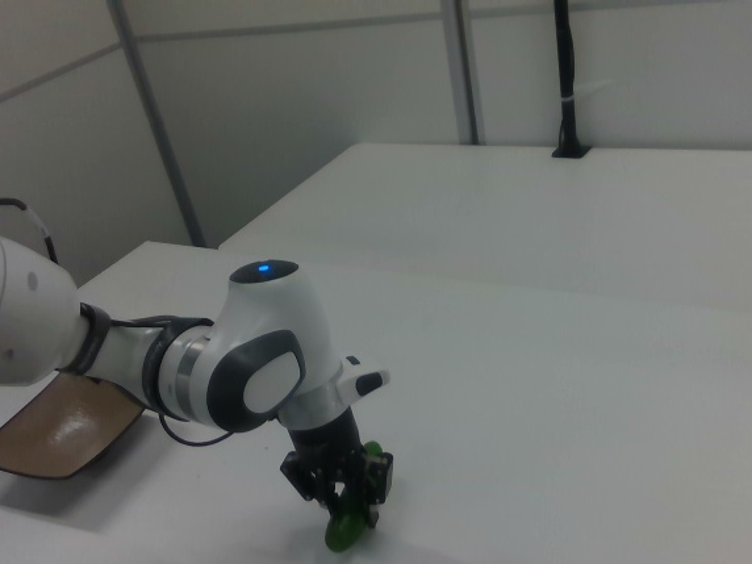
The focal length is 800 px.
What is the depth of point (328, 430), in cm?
85.8
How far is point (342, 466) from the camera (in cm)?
90.5
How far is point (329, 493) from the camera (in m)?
0.96
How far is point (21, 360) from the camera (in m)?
0.56
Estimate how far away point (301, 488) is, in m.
0.95
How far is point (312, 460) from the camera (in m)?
0.88
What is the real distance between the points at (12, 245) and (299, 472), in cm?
46.4
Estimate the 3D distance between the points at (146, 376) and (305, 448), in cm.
19.2
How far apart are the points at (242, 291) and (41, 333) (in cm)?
22.6
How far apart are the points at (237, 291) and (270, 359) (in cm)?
7.7
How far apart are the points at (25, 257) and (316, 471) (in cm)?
44.0
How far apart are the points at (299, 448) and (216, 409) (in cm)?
17.0
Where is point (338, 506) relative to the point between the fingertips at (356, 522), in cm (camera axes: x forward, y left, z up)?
-0.1, 2.2, 1.9
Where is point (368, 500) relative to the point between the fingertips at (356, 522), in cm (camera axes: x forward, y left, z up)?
-4.1, -1.6, 3.7
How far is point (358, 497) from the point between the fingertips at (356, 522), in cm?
6.0
